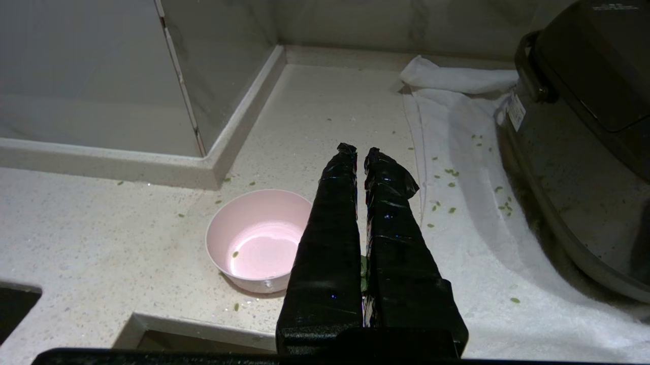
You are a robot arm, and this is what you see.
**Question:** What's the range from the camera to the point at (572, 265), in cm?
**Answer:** 35.5 centimeters

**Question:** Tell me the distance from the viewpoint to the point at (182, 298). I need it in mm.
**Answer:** 331 millimeters

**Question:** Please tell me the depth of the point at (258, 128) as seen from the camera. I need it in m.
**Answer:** 0.548 meters

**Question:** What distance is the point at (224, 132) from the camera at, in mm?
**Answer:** 462 millimeters

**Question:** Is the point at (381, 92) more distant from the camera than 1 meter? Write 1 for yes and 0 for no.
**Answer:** 0

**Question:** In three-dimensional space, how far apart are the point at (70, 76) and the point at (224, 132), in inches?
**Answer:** 6.9 inches

